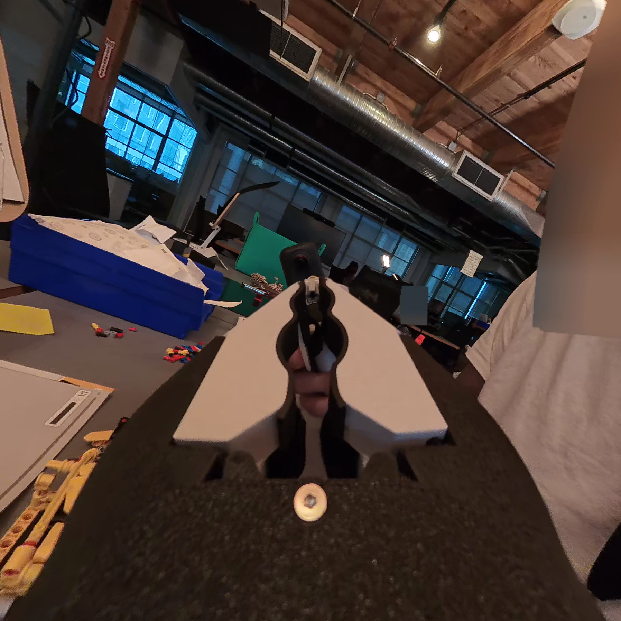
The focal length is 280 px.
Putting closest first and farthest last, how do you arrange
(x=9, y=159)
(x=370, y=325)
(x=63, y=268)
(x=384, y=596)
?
(x=384, y=596) → (x=370, y=325) → (x=9, y=159) → (x=63, y=268)

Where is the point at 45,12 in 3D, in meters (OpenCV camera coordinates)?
(-3.491, -3.942, 3.728)

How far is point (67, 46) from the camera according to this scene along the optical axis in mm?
504

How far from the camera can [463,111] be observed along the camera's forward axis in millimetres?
3423

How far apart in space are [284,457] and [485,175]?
4293 mm

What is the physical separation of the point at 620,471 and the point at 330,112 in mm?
4027

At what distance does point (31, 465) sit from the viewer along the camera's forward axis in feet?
0.700

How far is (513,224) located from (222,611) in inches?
197.52

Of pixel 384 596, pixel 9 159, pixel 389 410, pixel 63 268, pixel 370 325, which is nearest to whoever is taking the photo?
pixel 384 596

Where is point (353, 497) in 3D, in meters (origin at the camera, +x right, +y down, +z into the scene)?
(0.008, 0.034, 0.050)

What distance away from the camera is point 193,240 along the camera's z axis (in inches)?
122.73

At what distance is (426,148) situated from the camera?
11.087 feet

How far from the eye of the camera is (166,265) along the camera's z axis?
0.525 m

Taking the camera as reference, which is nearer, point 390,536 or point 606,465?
point 390,536

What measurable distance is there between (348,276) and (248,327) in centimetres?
483.9

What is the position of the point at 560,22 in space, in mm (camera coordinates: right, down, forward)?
(1654, -1910, 1784)

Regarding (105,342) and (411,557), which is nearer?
(411,557)

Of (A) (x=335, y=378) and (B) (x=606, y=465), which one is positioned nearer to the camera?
(A) (x=335, y=378)

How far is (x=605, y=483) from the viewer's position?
0.223 m

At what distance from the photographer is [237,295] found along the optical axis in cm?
98.2

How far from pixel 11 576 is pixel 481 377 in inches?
19.15

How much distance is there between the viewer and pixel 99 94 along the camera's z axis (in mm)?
3343

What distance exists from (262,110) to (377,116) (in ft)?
8.934
